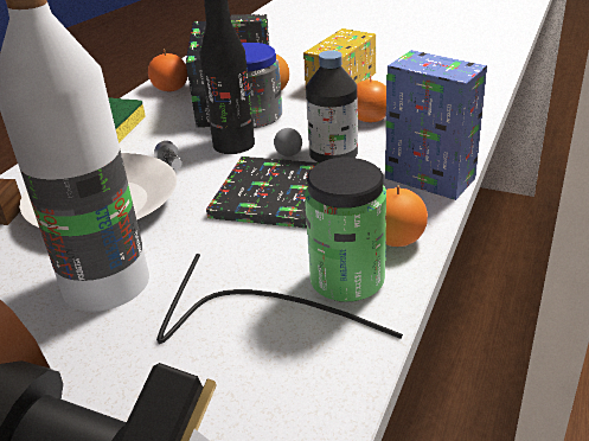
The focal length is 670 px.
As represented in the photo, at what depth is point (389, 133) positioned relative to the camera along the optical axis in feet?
2.725

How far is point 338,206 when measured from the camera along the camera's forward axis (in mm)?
612

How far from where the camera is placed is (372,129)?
989 mm

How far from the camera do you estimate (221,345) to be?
643 mm

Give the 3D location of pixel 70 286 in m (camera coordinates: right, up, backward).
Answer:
(-0.218, -0.064, -0.683)

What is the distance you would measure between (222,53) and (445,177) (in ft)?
1.073

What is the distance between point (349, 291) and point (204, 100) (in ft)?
1.497

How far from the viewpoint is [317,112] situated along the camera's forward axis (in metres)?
0.873

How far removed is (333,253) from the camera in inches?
25.22

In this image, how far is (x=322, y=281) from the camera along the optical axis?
0.670 m

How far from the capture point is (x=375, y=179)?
62.3cm

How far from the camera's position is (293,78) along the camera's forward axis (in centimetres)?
116.3

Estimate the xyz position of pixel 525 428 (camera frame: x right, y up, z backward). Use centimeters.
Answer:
(10.1, -9.1, -28.4)

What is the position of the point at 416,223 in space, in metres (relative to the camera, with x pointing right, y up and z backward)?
(0.132, -0.003, -0.715)

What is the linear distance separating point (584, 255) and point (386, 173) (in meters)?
0.645
